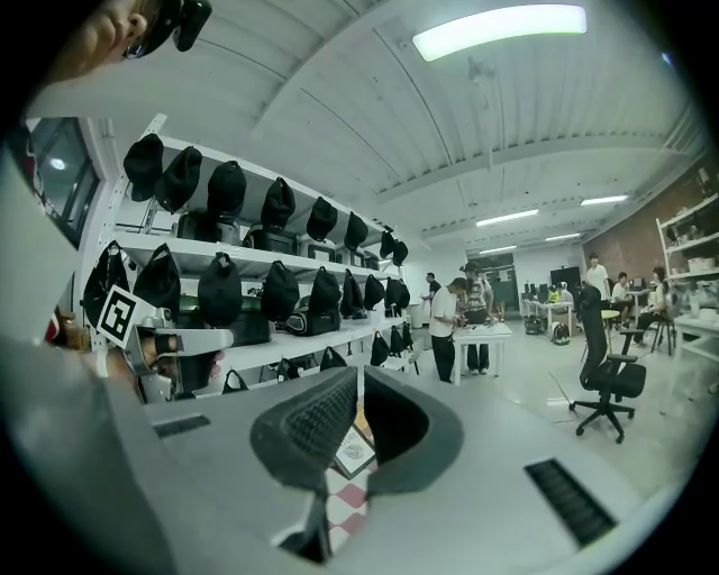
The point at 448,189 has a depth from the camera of 230.1 centimeters.
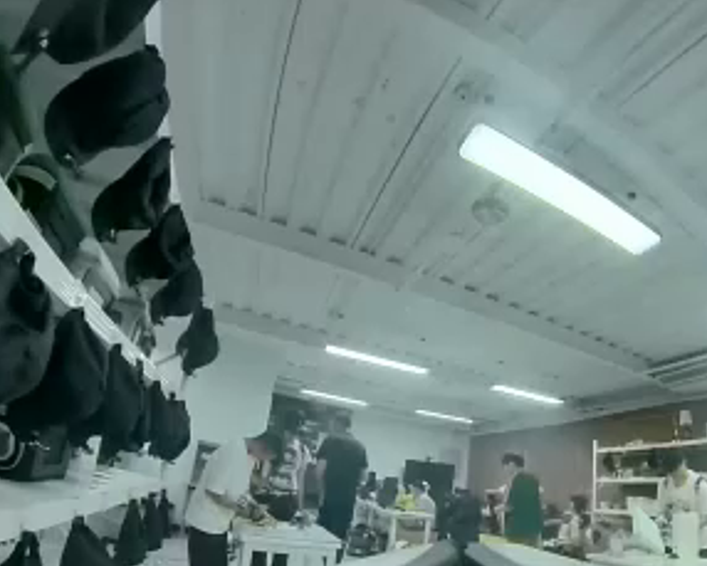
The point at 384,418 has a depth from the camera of 465.2 centimeters.
